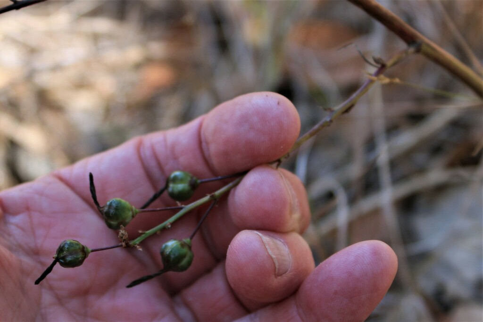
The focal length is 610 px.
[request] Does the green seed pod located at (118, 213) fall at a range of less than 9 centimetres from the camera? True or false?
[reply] False.
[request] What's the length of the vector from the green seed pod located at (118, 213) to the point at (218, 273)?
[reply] I'd say 4.4 centimetres.
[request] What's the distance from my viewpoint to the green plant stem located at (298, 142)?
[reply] It's about 16.0 centimetres away.
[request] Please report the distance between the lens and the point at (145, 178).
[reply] Depth: 18.3 centimetres.
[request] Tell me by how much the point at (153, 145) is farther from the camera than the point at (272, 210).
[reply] 2.9 centimetres behind.
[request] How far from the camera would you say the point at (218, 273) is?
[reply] About 17.8 centimetres from the camera.
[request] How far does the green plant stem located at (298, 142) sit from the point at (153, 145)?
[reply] My estimate is 5.1 centimetres.
